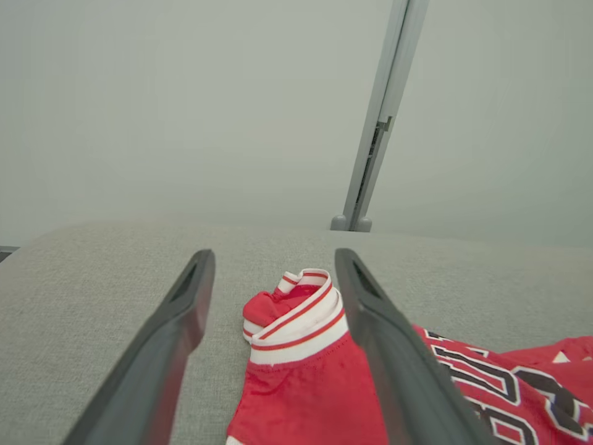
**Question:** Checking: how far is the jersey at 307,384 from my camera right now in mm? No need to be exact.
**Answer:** ~210 millimeters

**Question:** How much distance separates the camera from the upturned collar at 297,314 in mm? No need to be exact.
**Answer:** ~243 millimeters

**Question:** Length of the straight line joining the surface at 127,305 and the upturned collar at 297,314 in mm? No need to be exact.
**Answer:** ~172 millimeters

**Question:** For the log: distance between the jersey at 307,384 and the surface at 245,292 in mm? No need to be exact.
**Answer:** ~134 millimeters

